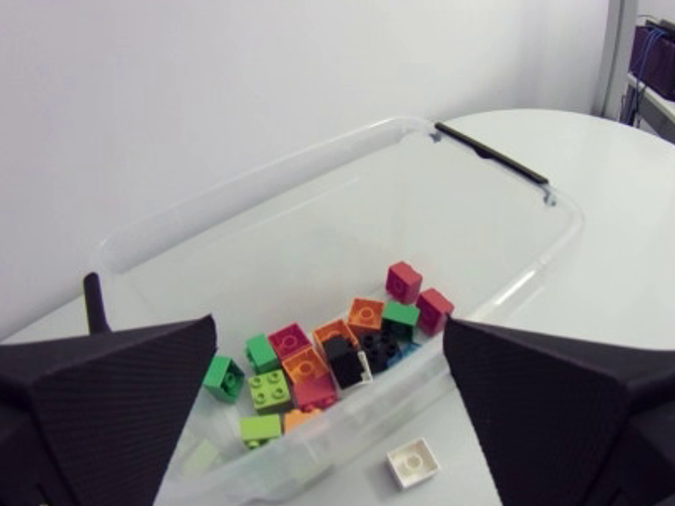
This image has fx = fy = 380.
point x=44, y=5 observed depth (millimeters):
230
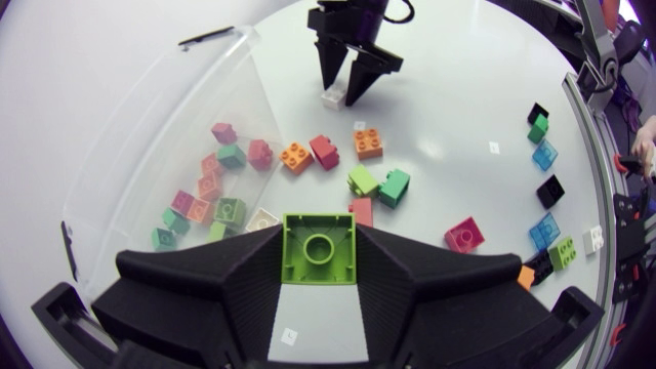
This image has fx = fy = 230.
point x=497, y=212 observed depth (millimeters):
207
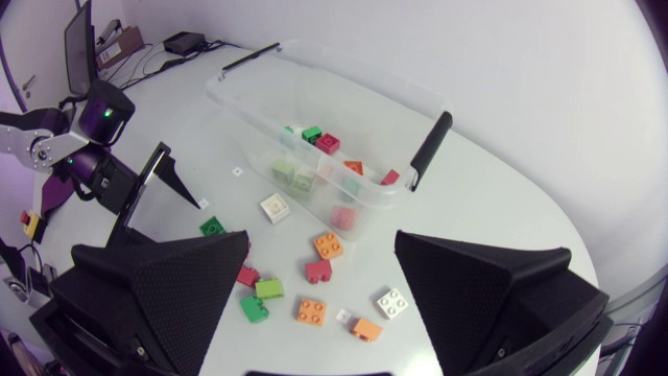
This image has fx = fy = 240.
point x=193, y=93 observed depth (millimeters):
568
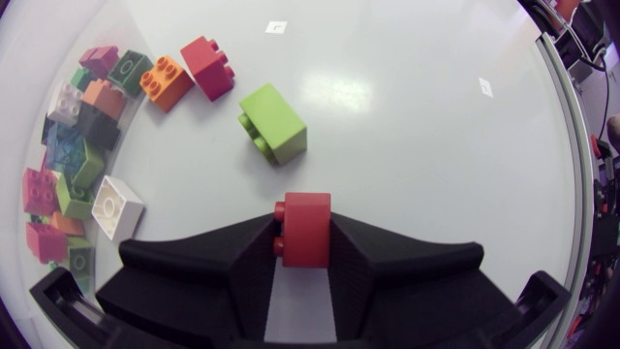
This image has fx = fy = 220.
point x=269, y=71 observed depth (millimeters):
145
